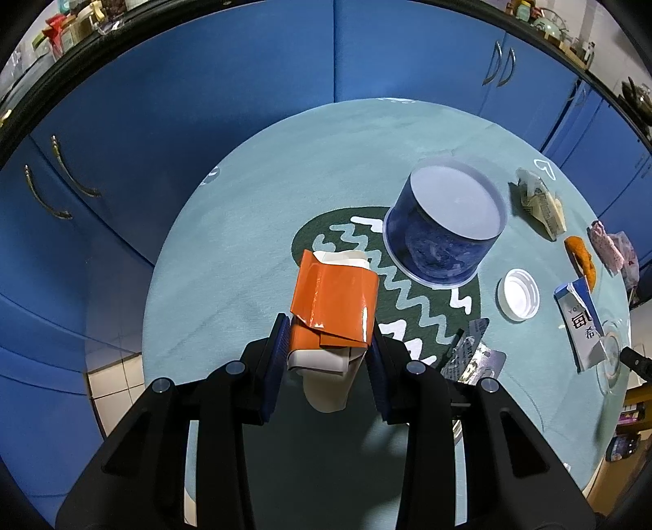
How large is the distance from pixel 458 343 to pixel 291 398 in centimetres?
10.7

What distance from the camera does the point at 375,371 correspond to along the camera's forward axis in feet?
0.279

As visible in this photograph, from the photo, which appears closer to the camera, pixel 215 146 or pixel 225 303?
pixel 225 303

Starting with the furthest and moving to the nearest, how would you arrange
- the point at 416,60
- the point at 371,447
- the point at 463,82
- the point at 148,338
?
the point at 463,82 > the point at 416,60 > the point at 148,338 > the point at 371,447

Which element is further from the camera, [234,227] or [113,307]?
[113,307]

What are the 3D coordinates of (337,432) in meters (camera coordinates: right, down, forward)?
(0.007, 0.101, 0.125)

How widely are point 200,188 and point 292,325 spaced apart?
7.31 inches

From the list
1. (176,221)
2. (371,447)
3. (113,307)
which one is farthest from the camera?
(113,307)

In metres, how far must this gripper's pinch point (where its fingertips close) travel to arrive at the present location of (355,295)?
0.041

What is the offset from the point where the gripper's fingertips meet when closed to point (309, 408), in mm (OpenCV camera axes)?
(-9, 52, 2)

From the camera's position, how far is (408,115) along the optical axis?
10.58 inches

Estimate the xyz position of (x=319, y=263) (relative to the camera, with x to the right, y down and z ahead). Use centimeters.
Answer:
(-0.2, 0.0, 10.6)

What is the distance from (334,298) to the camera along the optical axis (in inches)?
3.85

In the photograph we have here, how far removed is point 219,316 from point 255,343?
84 mm

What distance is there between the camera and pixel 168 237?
0.193m

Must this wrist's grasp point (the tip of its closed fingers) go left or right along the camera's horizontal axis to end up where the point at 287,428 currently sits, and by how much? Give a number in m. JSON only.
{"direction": "left", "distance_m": 0.022}

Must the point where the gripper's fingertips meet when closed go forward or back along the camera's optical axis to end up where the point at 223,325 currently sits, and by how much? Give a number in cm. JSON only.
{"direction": "forward", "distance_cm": 2.6}

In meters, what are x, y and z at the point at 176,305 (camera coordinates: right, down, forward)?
(-0.111, 0.032, 0.163)

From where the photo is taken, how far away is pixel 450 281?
0.528 ft

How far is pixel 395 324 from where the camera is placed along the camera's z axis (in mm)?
154

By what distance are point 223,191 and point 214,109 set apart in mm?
116

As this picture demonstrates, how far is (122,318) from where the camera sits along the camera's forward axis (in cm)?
46.6

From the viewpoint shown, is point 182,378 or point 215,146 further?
point 215,146

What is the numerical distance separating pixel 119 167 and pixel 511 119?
87.8 cm

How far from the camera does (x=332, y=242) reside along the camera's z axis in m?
0.183

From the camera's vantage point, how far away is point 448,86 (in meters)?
0.329

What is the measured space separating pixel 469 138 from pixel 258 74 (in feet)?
0.862
